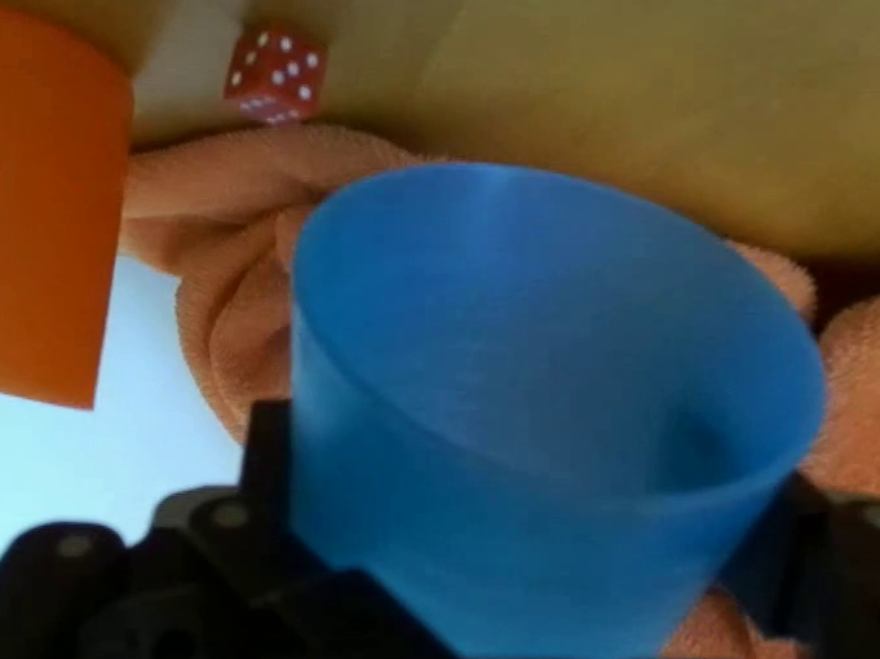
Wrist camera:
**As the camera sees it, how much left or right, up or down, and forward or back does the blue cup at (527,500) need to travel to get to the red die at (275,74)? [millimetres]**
left: 32 mm, up: 74 mm, forward: 86 mm

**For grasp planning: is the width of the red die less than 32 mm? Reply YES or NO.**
YES

